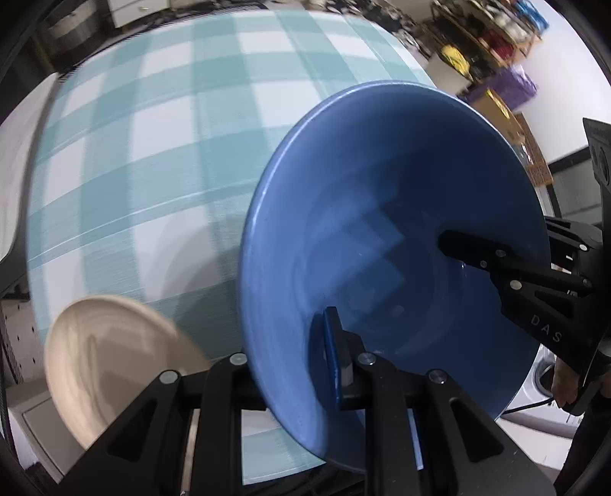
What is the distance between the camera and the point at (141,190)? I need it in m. 0.179 m
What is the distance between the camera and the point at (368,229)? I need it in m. 0.130 m
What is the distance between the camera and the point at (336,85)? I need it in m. 0.248 m
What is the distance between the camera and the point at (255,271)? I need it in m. 0.062 m
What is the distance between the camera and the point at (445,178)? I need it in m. 0.118 m
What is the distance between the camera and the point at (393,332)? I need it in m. 0.137 m
